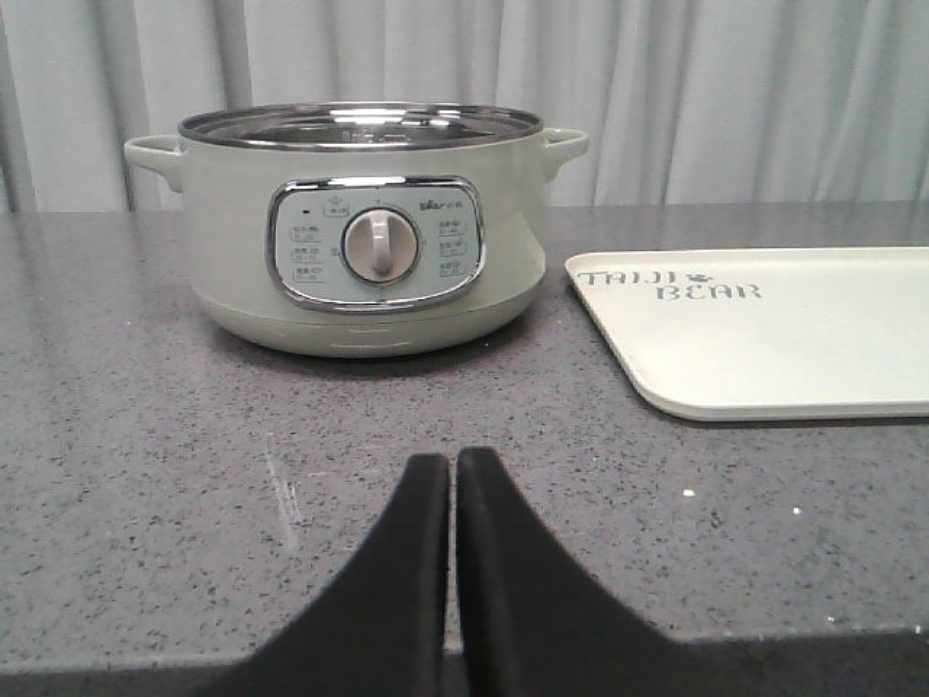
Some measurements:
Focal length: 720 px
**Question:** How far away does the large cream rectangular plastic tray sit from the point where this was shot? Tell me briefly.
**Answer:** Estimated at 47.1 centimeters.

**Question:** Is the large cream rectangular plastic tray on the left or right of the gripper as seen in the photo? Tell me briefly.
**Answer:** Easy: right.

